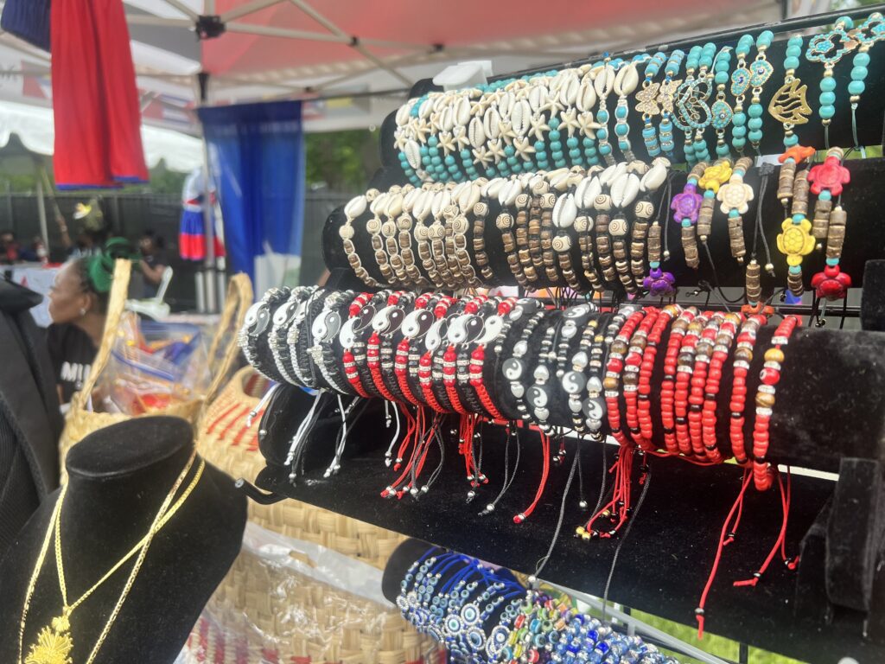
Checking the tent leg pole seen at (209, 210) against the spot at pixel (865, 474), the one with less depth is the spot at pixel (865, 474).
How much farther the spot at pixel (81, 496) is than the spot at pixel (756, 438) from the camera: 0.330 m.
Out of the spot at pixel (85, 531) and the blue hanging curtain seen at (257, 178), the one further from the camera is the blue hanging curtain seen at (257, 178).
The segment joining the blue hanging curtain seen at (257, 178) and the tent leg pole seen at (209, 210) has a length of 0.326 m.
